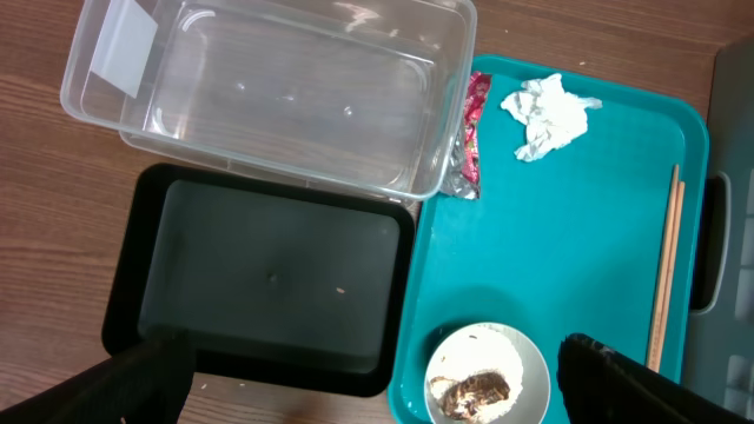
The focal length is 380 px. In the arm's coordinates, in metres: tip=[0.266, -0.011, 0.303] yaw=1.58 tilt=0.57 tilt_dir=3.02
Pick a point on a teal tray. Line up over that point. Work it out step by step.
Teal tray: pixel (537, 254)
Going straight down, the gripper lands at: (352, 276)
Gap right in the image ≈ 0.202 m
Gap up in the image ≈ 0.024 m
Image right, in the arm's axes = (cos(yaw), sin(yaw)) = (cos(1.58), sin(1.58)) = (-0.009, 1.000)
Image up, in the arm's axes = (-sin(yaw), cos(yaw)) = (-1.000, -0.009)
Move = gap right × image right + gap up × image up = 0.202 × (-0.009, 1.000) + 0.024 × (-1.000, -0.009) = (-0.026, 0.202) m
New position = tip + move = (0.266, -0.011) + (-0.026, 0.202) = (0.240, 0.191) m
Distance to move = √((-0.026)² + 0.202²) = 0.204 m
Already lined up (within 0.02 m)? 0.204 ≥ 0.02, so no
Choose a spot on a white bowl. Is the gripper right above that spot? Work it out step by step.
White bowl: pixel (535, 384)
Going straight down, the gripper lands at: (352, 276)
Gap right in the image ≈ 0.183 m
Gap up in the image ≈ -0.105 m
Image right, in the arm's axes = (cos(yaw), sin(yaw)) = (cos(1.58), sin(1.58)) = (-0.009, 1.000)
Image up, in the arm's axes = (-sin(yaw), cos(yaw)) = (-1.000, -0.009)
Move = gap right × image right + gap up × image up = 0.183 × (-0.009, 1.000) + (-0.105) × (-1.000, -0.009) = (0.103, 0.184) m
New position = tip + move = (0.266, -0.011) + (0.103, 0.184) = (0.369, 0.173) m
Distance to move = √(0.103² + 0.184²) = 0.211 m
Lined up (within 0.02 m)? 0.211 ≥ 0.02, so no
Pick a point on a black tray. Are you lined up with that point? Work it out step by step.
Black tray: pixel (263, 264)
Going straight down, the gripper lands at: (352, 276)
Gap right in the image ≈ -0.092 m
Gap up in the image ≈ 0.011 m
Image right, in the arm's axes = (cos(yaw), sin(yaw)) = (cos(1.58), sin(1.58)) = (-0.009, 1.000)
Image up, in the arm's axes = (-sin(yaw), cos(yaw)) = (-1.000, -0.009)
Move = gap right × image right + gap up × image up = -0.092 × (-0.009, 1.000) + 0.011 × (-1.000, -0.009) = (-0.010, -0.092) m
New position = tip + move = (0.266, -0.011) + (-0.010, -0.092) = (0.256, -0.103) m
Distance to move = √((-0.010)² + (-0.092)²) = 0.093 m
Lined up (within 0.02 m)? 0.093 ≥ 0.02, so no
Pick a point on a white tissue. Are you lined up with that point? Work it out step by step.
White tissue: pixel (546, 107)
Going straight down, the gripper lands at: (352, 276)
Gap right in the image ≈ 0.200 m
Gap up in the image ≈ 0.178 m
Image right, in the arm's axes = (cos(yaw), sin(yaw)) = (cos(1.58), sin(1.58)) = (-0.009, 1.000)
Image up, in the arm's axes = (-sin(yaw), cos(yaw)) = (-1.000, -0.009)
Move = gap right × image right + gap up × image up = 0.200 × (-0.009, 1.000) + 0.178 × (-1.000, -0.009) = (-0.180, 0.198) m
New position = tip + move = (0.266, -0.011) + (-0.180, 0.198) = (0.086, 0.187) m
Distance to move = √((-0.180)² + 0.198²) = 0.268 m
Lined up (within 0.02 m)? 0.268 ≥ 0.02, so no
